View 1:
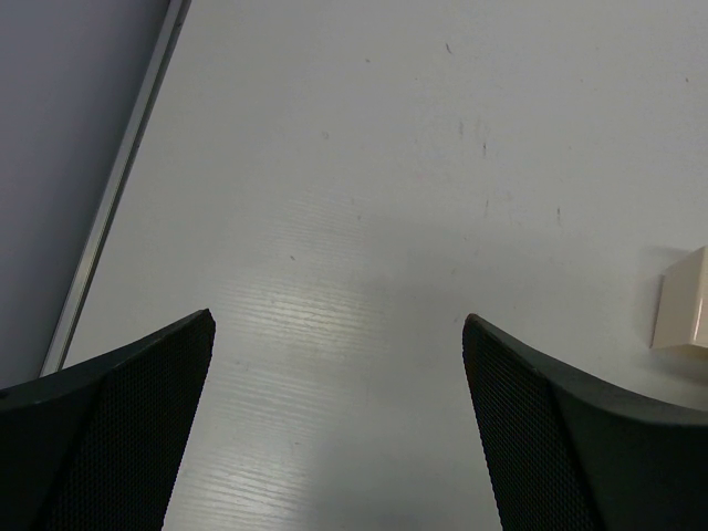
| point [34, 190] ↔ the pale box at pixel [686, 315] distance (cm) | 51.0 |
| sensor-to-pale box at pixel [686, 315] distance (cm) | 32.7 |
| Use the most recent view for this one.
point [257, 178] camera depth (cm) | 37.2 |
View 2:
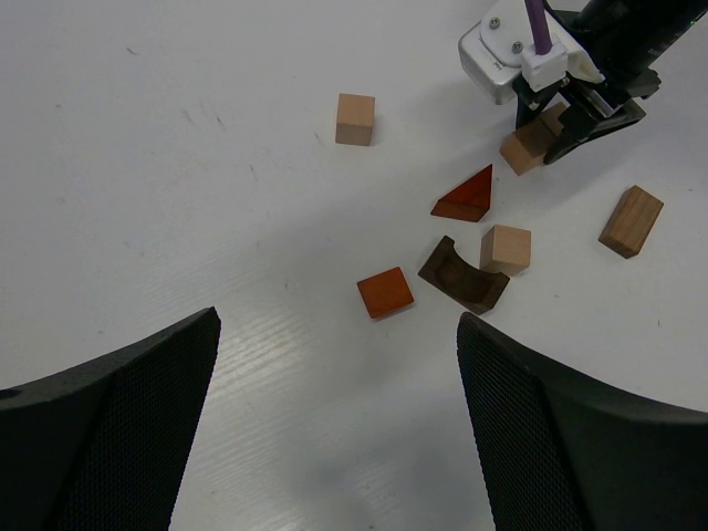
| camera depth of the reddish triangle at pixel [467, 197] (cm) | 34.3 |
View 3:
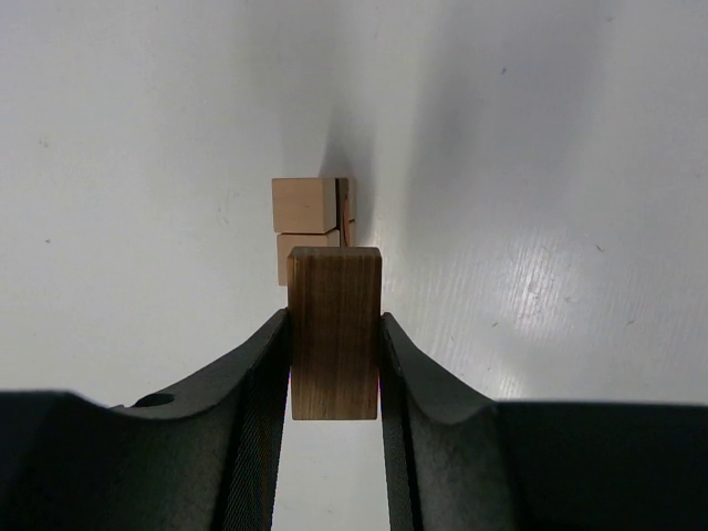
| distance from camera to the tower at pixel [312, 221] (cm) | 23.7 |
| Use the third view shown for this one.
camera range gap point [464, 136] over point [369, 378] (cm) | 15.2 |
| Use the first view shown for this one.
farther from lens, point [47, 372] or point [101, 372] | point [47, 372] |
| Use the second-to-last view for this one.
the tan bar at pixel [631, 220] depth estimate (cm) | 36.6 |
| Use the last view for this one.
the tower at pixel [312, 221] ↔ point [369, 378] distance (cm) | 11.2 |
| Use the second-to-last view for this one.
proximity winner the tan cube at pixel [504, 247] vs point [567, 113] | point [567, 113] |
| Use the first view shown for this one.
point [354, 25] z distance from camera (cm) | 41.8 |
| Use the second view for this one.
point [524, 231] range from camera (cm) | 33.8 |
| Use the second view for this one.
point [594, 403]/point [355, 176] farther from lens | point [355, 176] |
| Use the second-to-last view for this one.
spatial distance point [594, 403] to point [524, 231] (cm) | 28.6 |
